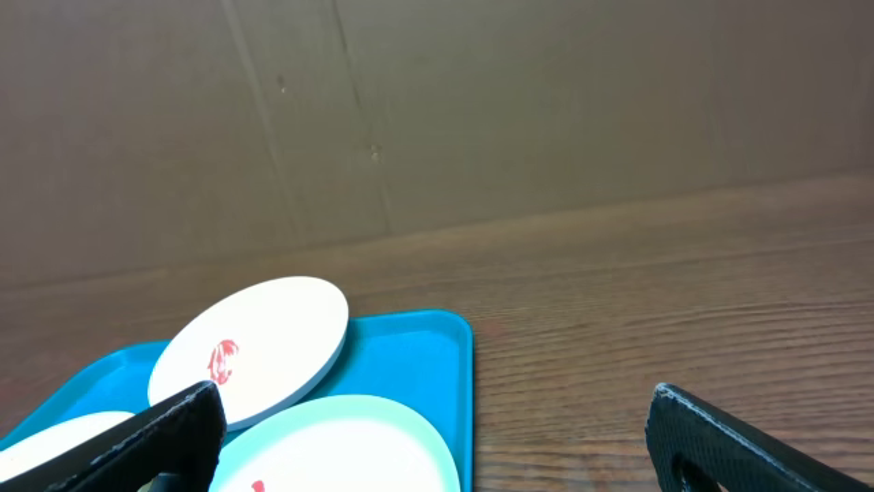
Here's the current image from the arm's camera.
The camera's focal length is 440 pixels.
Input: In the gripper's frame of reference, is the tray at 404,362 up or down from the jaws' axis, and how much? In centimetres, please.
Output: Down: 18 centimeters.
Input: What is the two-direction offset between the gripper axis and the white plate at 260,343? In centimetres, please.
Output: Left: 17 centimeters and down: 20 centimeters.
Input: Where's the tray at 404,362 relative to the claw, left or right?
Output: Left.
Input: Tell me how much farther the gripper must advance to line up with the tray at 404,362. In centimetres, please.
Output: 24 centimeters.
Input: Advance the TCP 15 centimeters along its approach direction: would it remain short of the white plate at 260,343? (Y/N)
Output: Y.
